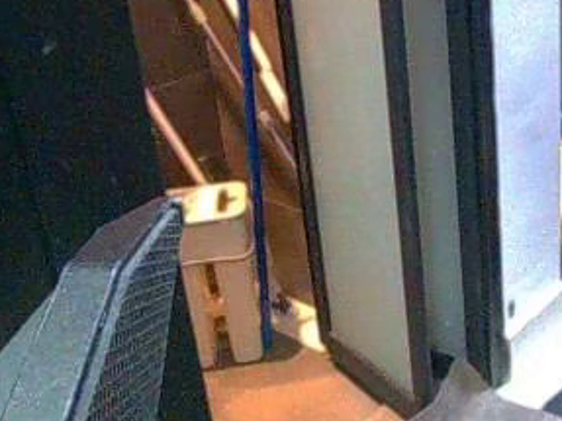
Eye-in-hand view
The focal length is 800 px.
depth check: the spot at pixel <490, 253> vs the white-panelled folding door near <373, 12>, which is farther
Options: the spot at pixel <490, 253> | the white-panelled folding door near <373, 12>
the spot at pixel <490, 253>
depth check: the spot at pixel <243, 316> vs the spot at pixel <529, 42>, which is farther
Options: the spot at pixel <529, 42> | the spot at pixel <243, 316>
the spot at pixel <243, 316>
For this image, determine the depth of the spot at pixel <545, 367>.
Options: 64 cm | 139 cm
139 cm
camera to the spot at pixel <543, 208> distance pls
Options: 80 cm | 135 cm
135 cm
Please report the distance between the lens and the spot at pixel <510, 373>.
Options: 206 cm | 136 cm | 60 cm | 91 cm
136 cm
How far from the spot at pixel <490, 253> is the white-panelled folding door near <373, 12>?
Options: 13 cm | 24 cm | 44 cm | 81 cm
44 cm
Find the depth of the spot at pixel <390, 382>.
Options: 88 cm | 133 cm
133 cm
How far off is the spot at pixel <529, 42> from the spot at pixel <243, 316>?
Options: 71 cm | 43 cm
71 cm
